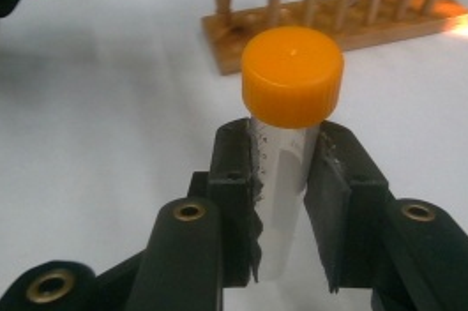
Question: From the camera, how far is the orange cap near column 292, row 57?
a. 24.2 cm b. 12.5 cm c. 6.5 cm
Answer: c.

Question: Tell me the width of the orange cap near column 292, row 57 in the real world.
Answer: 1.6 cm

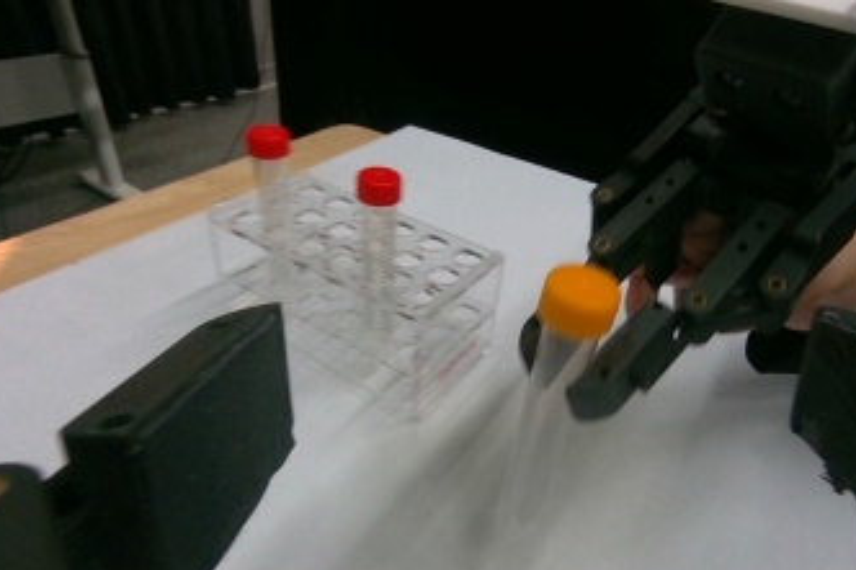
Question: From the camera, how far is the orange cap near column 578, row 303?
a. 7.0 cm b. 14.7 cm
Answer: b.

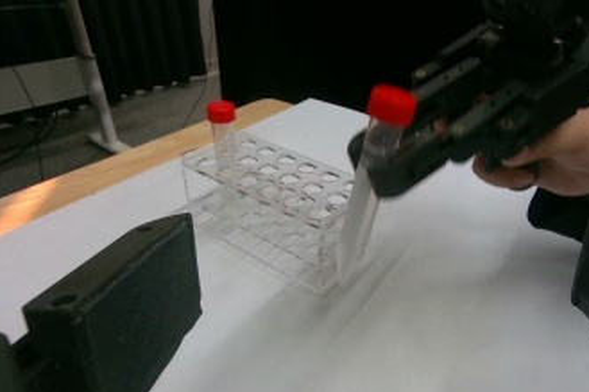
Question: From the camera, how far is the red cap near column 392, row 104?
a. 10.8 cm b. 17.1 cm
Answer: b.

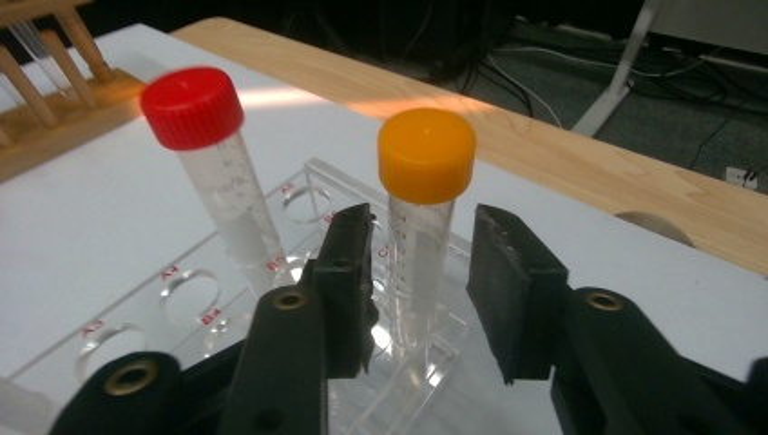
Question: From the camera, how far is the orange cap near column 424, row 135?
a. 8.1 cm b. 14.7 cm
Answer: a.

